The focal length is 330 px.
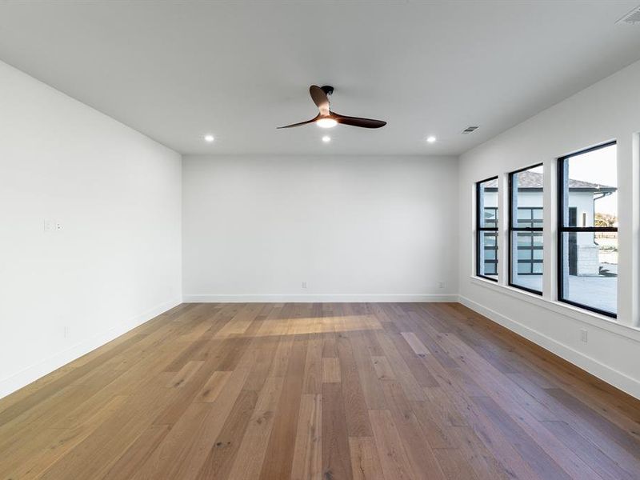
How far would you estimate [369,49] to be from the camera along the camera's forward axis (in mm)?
2482

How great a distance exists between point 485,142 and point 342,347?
3.84 m

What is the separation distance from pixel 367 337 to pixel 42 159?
3903 millimetres

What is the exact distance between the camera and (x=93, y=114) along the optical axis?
385cm

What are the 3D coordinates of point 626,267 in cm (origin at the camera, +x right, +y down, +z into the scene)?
(263, 24, 268)

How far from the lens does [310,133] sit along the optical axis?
4609 mm

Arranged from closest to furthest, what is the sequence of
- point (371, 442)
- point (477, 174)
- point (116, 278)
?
1. point (371, 442)
2. point (116, 278)
3. point (477, 174)

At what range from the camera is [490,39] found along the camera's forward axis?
2.31 meters

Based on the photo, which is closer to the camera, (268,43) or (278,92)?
(268,43)

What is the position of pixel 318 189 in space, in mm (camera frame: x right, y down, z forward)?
(-12, -941, 6066)

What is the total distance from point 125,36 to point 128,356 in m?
3.06

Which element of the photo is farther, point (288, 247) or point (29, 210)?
point (288, 247)

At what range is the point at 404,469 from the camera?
1825 millimetres

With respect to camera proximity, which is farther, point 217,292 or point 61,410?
point 217,292

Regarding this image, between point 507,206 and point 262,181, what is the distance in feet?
13.4

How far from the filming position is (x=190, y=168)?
612 centimetres

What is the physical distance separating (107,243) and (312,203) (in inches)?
127

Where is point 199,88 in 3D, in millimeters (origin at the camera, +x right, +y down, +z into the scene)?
(-1166, -1475, 3233)

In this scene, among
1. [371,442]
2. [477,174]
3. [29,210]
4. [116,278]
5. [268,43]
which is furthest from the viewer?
[477,174]

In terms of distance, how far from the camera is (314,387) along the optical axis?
2.82m

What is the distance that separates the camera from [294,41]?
2406 mm

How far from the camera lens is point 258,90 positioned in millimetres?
3257

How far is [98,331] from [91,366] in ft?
2.25
